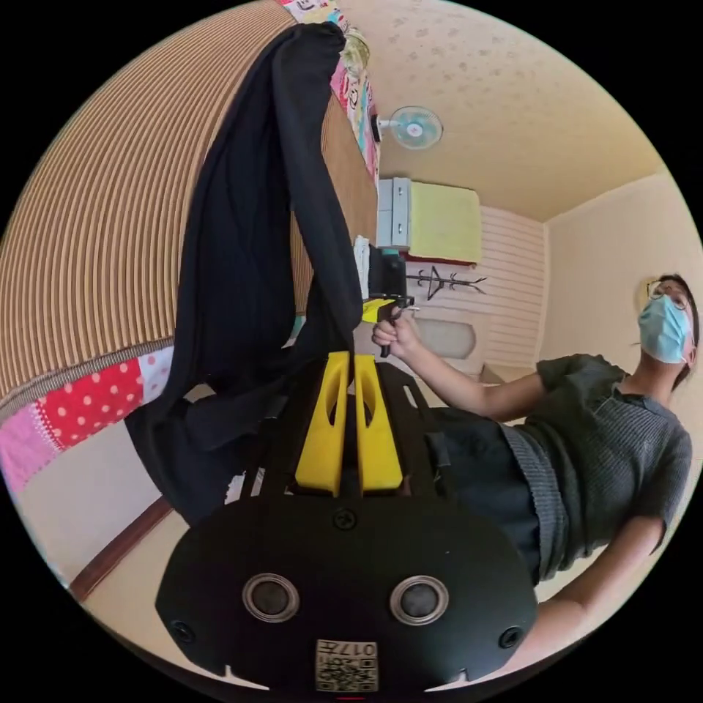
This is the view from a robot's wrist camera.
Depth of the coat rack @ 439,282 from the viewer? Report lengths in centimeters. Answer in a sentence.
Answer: Its depth is about 218.3cm.
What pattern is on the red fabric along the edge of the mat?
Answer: White polka dots
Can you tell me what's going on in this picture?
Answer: A person in a face mask is using hand-held grippers with yellow jaws near a dark garment draped over a ribbed brown surface in a room.
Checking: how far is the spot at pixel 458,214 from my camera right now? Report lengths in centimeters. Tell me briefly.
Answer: 174.3cm, roughly.
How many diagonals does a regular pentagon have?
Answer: A regular pentagon has five diagonals.
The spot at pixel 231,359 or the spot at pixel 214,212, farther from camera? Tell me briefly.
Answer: the spot at pixel 231,359
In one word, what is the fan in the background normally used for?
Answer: Cooling
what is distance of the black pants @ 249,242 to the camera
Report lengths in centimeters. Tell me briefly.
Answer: 22.1cm or so.
